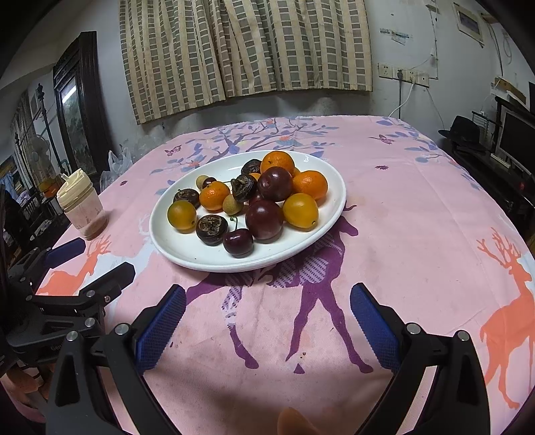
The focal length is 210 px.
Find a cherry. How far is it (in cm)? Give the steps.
Position in the image: (238, 243)
Endpoints: (226, 233), (253, 242)
Apparent size = √((253 − 226)² + (242 − 233)²) = 28 px
Physical size ≈ 2.8 cm
Distance from the camera = focal length × physical size / apparent size = 210 × 2.8 / 28 = 21.0 cm
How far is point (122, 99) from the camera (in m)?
0.991
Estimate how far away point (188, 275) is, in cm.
20.3
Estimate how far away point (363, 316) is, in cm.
9.2
